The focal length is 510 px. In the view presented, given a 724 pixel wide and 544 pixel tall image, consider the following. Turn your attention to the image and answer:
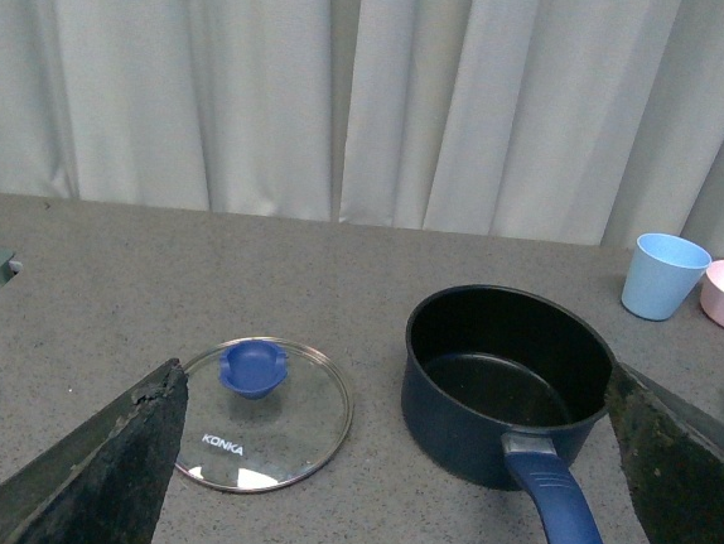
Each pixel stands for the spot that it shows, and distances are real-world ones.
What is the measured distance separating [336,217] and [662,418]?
0.680m

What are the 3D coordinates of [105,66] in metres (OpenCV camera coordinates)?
(-0.331, -0.265, 0.640)

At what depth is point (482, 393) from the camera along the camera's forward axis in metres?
0.468

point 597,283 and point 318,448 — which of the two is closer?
point 318,448

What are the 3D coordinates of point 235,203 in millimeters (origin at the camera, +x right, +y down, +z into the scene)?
(-189, -102, 749)

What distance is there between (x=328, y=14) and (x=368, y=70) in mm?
80

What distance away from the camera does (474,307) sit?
47.6cm

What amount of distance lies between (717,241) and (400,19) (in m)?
0.563

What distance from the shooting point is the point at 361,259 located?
0.667 meters

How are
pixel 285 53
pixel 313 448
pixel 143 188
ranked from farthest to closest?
pixel 143 188 → pixel 285 53 → pixel 313 448

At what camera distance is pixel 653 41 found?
1.994 ft

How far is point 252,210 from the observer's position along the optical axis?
0.751m

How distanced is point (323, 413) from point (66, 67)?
1.841 feet

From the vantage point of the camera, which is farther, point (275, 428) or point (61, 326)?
point (61, 326)

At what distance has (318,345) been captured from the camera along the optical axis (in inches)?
20.32

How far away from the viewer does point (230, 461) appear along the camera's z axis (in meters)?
0.386

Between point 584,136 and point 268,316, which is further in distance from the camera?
point 584,136

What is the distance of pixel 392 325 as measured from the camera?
1.821ft

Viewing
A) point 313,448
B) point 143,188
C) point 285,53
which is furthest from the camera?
point 143,188

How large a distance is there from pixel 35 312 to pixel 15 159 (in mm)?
326

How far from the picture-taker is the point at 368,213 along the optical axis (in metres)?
0.737

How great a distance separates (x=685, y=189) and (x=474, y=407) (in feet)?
1.575

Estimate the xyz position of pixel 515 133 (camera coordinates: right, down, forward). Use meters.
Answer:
(0.203, -0.184, 0.677)
